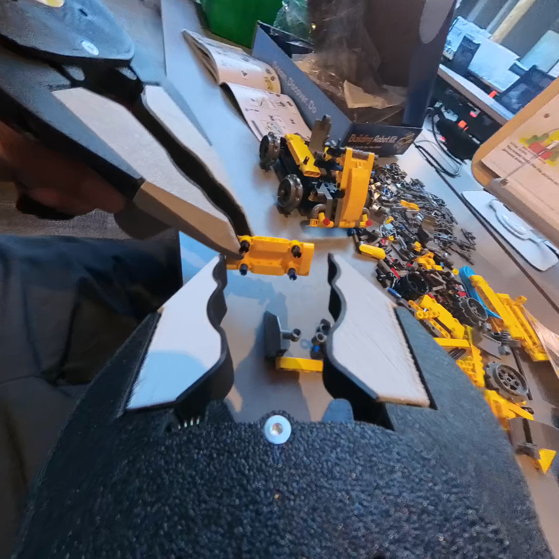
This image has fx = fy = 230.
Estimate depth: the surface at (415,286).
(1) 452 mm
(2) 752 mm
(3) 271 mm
(3)
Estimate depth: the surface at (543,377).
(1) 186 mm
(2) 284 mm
(2)
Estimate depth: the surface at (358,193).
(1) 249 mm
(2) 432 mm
(1)
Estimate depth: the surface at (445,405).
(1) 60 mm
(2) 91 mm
(1)
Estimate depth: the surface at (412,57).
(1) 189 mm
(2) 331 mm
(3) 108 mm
(2)
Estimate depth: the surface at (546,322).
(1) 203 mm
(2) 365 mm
(2)
